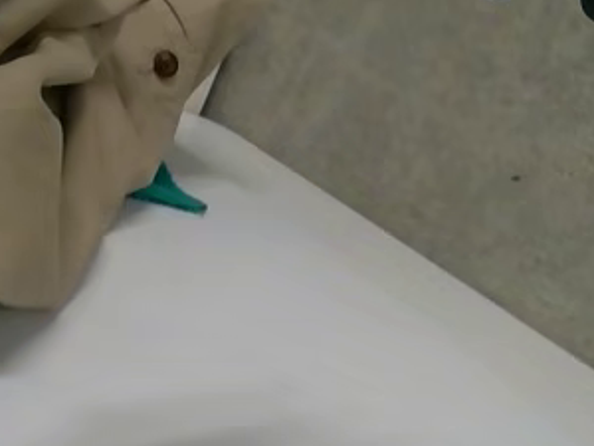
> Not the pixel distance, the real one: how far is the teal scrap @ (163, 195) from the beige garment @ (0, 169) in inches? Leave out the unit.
10.0
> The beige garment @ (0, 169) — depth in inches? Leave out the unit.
9.5
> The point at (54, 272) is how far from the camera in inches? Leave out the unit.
11.0
